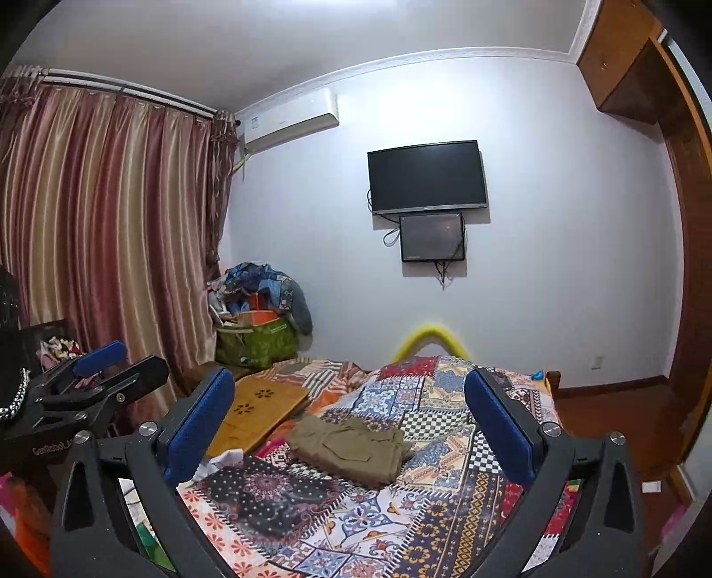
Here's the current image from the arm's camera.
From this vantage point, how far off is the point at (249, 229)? ~2.20 m.
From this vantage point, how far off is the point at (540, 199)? ~1.33 m.
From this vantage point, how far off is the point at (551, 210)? ~1.31 m.
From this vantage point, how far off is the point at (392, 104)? ~1.58 m.
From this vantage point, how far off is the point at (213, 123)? ~1.94 m.
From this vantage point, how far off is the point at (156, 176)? ~1.50 m.
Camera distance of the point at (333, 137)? ~1.80 m.
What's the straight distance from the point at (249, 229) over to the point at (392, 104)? ~1.52 m.
